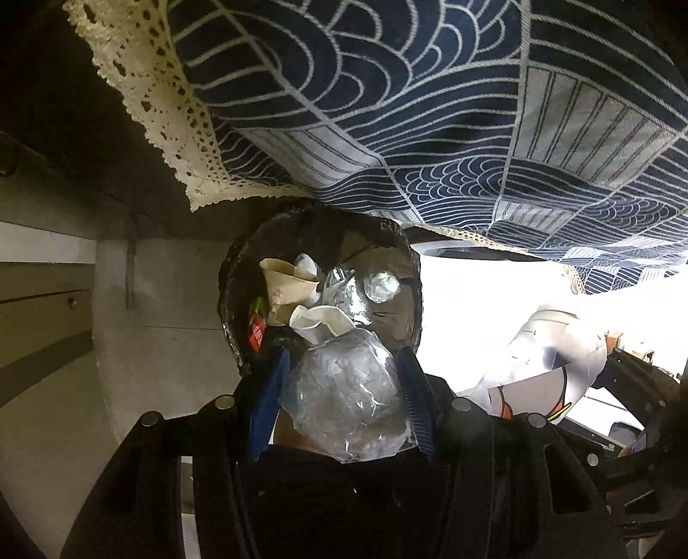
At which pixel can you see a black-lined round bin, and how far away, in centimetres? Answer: (237, 275), 25 centimeters
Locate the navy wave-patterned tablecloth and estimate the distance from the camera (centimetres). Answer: (387, 108), 7 centimeters
